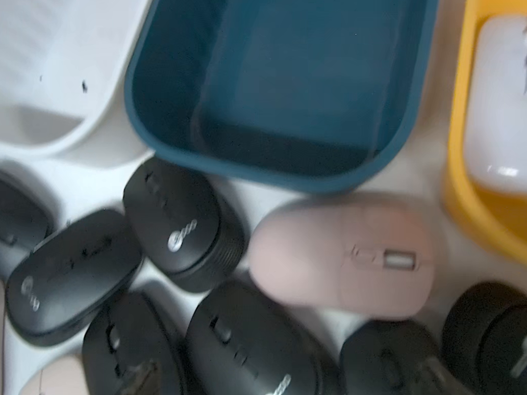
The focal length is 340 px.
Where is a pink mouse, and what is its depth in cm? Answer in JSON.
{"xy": [348, 255], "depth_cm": 18.4}
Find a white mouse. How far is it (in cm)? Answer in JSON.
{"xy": [521, 115], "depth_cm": 19.5}
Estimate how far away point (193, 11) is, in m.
0.243
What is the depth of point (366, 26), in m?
0.253
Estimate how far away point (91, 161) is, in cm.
22.5
